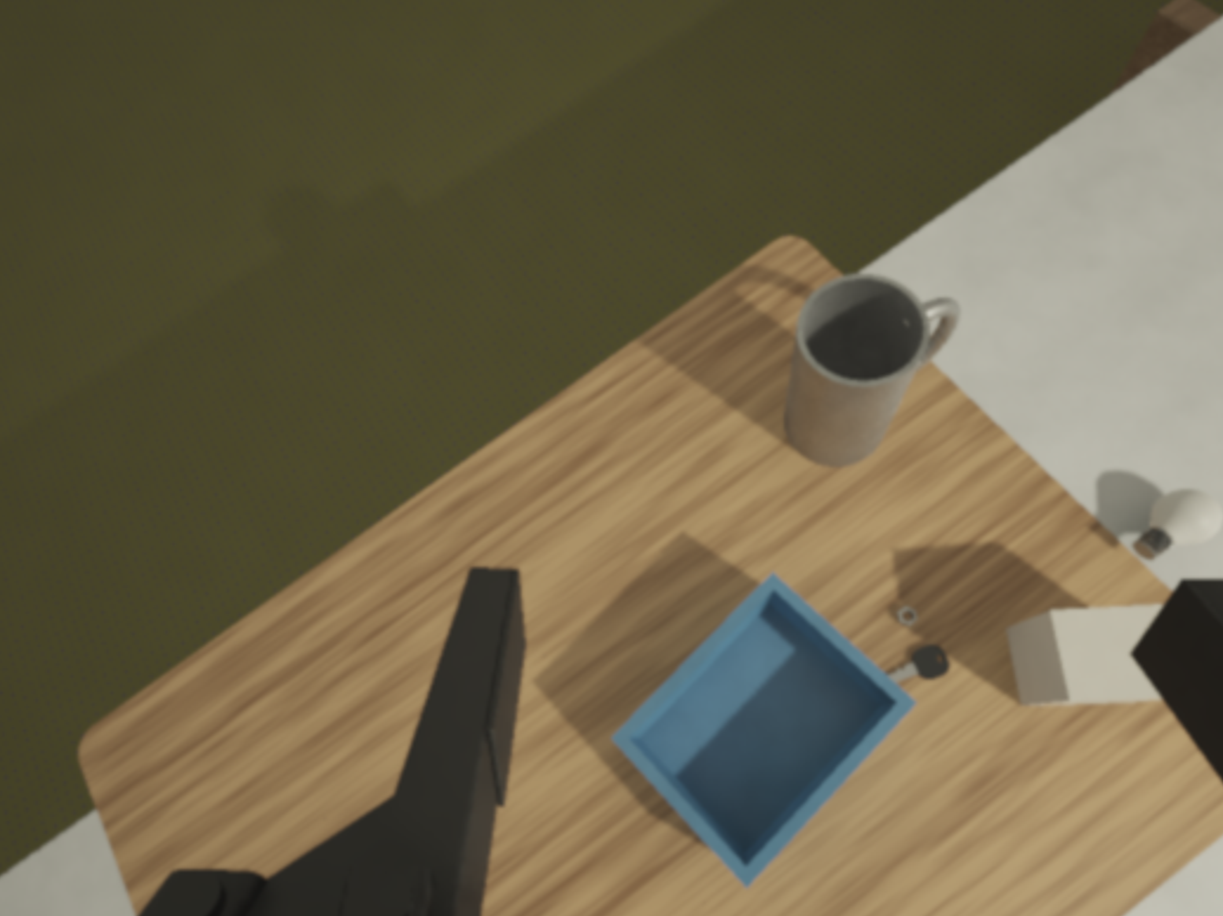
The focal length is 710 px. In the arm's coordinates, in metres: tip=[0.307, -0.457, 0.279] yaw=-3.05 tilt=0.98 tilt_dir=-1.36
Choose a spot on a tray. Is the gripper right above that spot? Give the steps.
Tray: pixel (761, 725)
Where the gripper would land if lowered straight down: (761, 707)
Offset right in the image: about -0.001 m
Offset up in the image: about -0.011 m
Image right, in the arm's axes = (cos(yaw), sin(yaw)) = (cos(-3.05), sin(-3.05)) = (-0.996, -0.091)
Image up, in the arm's axes = (-sin(yaw), cos(yaw)) = (0.091, -0.996)
Move = offset right * image right + offset up * image up = -0.001 * (-0.996, -0.091) + (-0.011) * (0.091, -0.996) = (0.000, 0.011) m
New position = tip + move = (0.307, -0.457) + (0.000, 0.011) = (0.307, -0.446) m
Length of the move = sqrt(0.000^2 + 0.011^2) = 0.011 m
Lined up (within 0.02 m)? 0.011 < 0.02, so yes
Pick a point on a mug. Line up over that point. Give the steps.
Mug: pixel (858, 345)
Where the gripper would land if lowered straight down: (761, 707)
Offset right in the image: about 0.066 m
Offset up in the image: about 0.209 m
Image right, in the arm's axes = (cos(yaw), sin(yaw)) = (cos(-3.05), sin(-3.05)) = (-0.996, -0.091)
Image up, in the arm's axes = (-sin(yaw), cos(yaw)) = (0.091, -0.996)
Move = offset right * image right + offset up * image up = 0.066 * (-0.996, -0.091) + 0.209 * (0.091, -0.996) = (-0.047, -0.214) m
New position = tip + move = (0.307, -0.457) + (-0.047, -0.214) = (0.260, -0.671) m
Length of the move = sqrt((-0.047)^2 + (-0.214)^2) = 0.219 m
Lined up to begin with (within 0.02 m)? 0.219 >= 0.02, so no
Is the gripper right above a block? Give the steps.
Block: pixel (1082, 657)
Where the gripper would land if lowered straight down: (761, 707)
Offset right in the image: about 0.153 m
Offset up in the image: about 0.021 m
Image right, in the arm's axes = (cos(yaw), sin(yaw)) = (cos(-3.05), sin(-3.05)) = (-0.996, -0.091)
Image up, in the arm's axes = (-sin(yaw), cos(yaw)) = (0.091, -0.996)
Move = offset right * image right + offset up * image up = 0.153 * (-0.996, -0.091) + 0.021 * (0.091, -0.996) = (-0.150, -0.035) m
New position = tip + move = (0.307, -0.457) + (-0.150, -0.035) = (0.157, -0.492) m
Length of the move = sqrt((-0.150)^2 + (-0.035)^2) = 0.154 m
Lined up (within 0.02 m)? 0.154 >= 0.02, so no
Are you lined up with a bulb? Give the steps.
Bulb: pixel (1179, 522)
Where the gripper would land if lowered straight down: (761, 707)
Offset right in the image: about 0.230 m
Offset up in the image: about 0.097 m
Image right, in the arm's axes = (cos(yaw), sin(yaw)) = (cos(-3.05), sin(-3.05)) = (-0.996, -0.091)
Image up, in the arm's axes = (-sin(yaw), cos(yaw)) = (0.091, -0.996)
Move = offset right * image right + offset up * image up = 0.230 * (-0.996, -0.091) + 0.097 * (0.091, -0.996) = (-0.220, -0.118) m
New position = tip + move = (0.307, -0.457) + (-0.220, -0.118) = (0.087, -0.575) m
Length of the move = sqrt((-0.220)^2 + (-0.118)^2) = 0.250 m
Lined up (within 0.02 m)? 0.250 >= 0.02, so no
